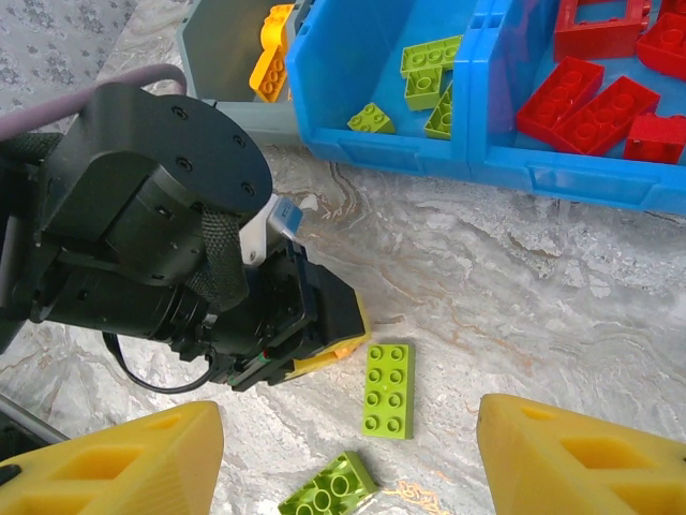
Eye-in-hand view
If you swept your eyes down from the top edge of the picture, which of the green brick at 389,391 or the red block at 592,131 would you come to first?
=> the red block
If the image is rotated 180 degrees, which side of the red block at 592,131 does the green lego at 334,493 end up on: left or right?
=> right
Scanning the photo bottom row first and moving up, which gets encountered earlier, the red block at 592,131 or the green brick at 389,391?
=> the green brick
Suppose the camera were aimed squarely at the red block at 592,131. Which way, left or right, should it pan to center the green brick at 389,391?
=> left
